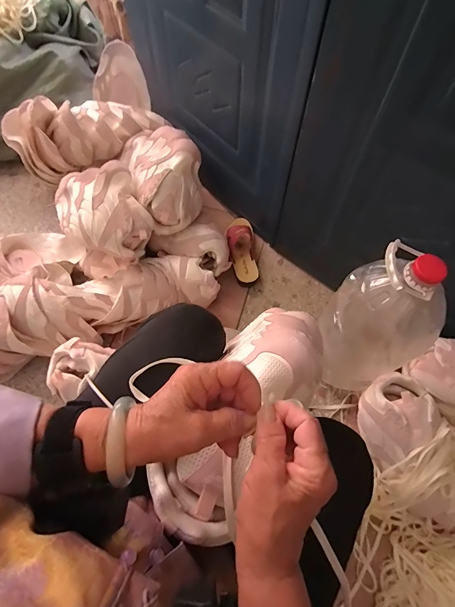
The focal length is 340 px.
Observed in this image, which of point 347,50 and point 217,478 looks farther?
point 347,50

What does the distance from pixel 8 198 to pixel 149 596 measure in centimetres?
124.6

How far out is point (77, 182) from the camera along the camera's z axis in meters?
0.846

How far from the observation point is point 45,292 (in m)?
0.779

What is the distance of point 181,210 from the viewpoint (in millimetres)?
848

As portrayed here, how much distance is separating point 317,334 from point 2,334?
639 mm

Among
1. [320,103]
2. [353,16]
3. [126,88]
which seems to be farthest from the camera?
[126,88]

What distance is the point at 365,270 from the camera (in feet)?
2.129

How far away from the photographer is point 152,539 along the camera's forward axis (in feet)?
0.972

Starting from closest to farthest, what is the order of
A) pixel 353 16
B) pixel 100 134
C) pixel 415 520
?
pixel 353 16
pixel 415 520
pixel 100 134

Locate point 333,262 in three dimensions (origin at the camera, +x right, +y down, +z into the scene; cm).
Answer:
(25.9, -10.0, 84.0)

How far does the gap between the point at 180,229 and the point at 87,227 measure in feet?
0.741

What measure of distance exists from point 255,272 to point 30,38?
961 millimetres

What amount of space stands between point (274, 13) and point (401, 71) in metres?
0.247

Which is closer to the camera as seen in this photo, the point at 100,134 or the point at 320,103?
the point at 320,103

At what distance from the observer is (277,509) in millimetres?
230

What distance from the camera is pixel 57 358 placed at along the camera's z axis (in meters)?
0.688

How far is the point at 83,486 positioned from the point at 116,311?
572mm

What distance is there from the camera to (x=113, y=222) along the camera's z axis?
788 mm

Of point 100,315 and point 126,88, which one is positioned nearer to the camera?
point 100,315

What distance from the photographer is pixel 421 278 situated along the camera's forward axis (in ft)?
1.821

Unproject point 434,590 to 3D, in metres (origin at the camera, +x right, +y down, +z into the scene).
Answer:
(0.386, 0.538, 0.645)

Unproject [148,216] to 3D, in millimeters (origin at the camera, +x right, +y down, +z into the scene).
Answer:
(-189, -207, 822)
